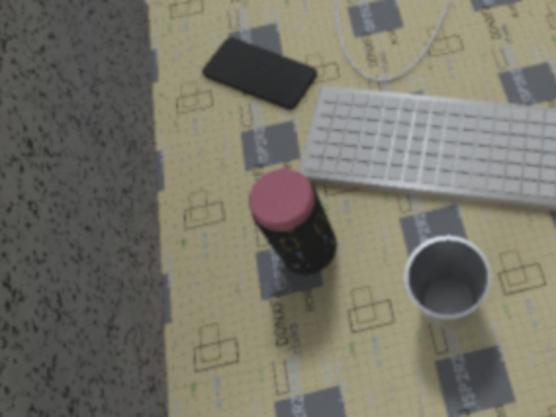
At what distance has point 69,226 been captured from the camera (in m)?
0.787

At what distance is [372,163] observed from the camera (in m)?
0.723

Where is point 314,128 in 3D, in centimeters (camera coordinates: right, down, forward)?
(4.4, -9.6, 76.3)

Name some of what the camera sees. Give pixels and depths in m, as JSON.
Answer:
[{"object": "keyboard", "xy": [500, 153], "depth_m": 0.684}, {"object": "jar", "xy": [292, 220], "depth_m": 0.586}, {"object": "phone", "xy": [261, 73], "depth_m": 0.826}]

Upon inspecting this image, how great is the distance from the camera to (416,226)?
690mm

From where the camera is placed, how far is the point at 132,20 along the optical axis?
3.851 feet

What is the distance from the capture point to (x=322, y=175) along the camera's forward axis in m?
0.732

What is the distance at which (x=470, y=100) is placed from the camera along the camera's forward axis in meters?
0.727

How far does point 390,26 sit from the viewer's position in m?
0.822

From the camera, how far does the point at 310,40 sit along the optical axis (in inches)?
33.19

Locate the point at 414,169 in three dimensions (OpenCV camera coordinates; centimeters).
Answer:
(15.2, -4.5, 70.3)
